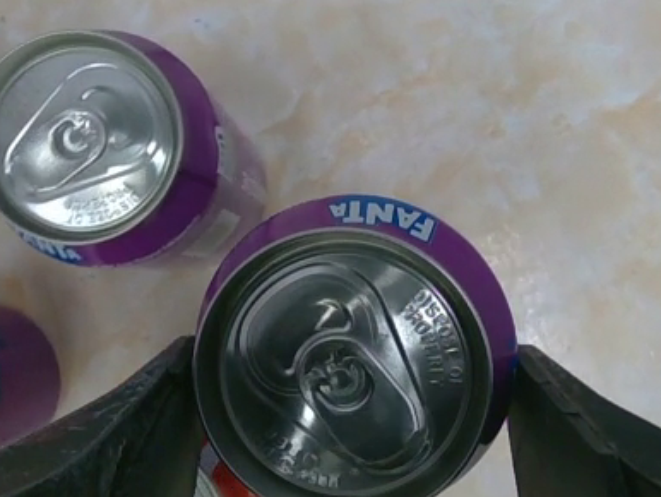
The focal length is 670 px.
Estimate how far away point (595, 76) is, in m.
0.285
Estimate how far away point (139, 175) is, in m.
0.169
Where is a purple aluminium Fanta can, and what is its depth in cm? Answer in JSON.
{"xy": [101, 146], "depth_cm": 16.7}
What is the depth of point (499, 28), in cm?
28.4
